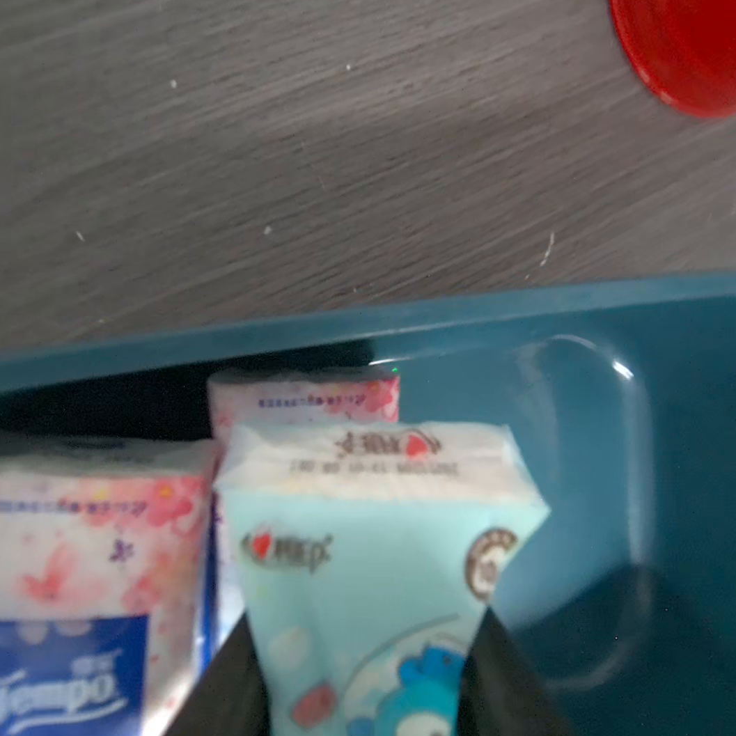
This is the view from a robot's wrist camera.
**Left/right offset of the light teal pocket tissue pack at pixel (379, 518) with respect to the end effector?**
0.3 cm right.

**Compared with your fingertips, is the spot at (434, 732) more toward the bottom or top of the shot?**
Bottom.

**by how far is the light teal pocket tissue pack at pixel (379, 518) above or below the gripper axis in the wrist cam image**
4.1 cm up.

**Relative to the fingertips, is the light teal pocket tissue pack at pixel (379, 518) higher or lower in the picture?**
Higher.

